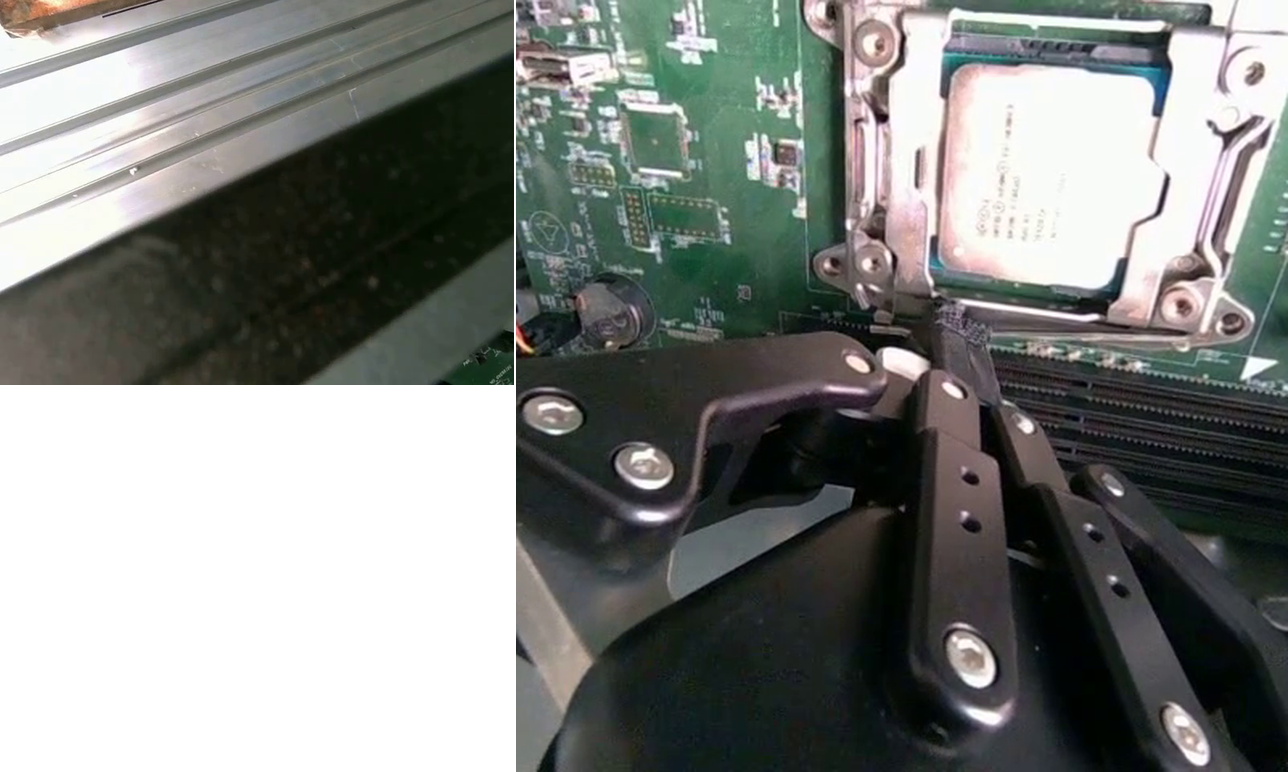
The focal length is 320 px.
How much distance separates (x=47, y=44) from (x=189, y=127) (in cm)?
9.4

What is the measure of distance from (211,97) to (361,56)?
0.376 ft

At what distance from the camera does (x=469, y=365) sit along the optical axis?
18.3 centimetres

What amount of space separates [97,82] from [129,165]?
0.177 feet

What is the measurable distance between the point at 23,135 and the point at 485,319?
29.0 cm

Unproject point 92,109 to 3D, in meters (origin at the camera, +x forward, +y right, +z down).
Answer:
(0.186, -0.097, -0.051)

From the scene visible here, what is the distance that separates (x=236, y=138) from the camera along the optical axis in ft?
0.668

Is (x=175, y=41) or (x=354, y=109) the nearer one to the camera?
(x=175, y=41)

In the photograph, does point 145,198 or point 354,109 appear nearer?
point 145,198

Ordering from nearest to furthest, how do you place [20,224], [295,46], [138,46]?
[20,224], [138,46], [295,46]

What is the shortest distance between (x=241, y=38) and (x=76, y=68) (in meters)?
0.104

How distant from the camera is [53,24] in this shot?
0.605 ft

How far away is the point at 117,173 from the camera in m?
0.187

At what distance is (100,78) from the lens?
0.189 m

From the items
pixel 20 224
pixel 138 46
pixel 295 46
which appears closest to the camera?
pixel 20 224

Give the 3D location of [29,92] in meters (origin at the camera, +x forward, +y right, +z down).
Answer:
(0.180, -0.131, -0.060)

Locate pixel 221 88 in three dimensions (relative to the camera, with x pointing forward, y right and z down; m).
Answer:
(0.206, -0.023, -0.070)

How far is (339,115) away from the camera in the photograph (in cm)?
22.0

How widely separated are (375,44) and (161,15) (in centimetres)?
15.2

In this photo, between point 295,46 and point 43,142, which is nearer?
point 43,142

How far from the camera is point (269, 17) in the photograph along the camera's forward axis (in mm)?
219

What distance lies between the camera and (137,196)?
188mm

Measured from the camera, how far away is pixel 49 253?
17.5cm
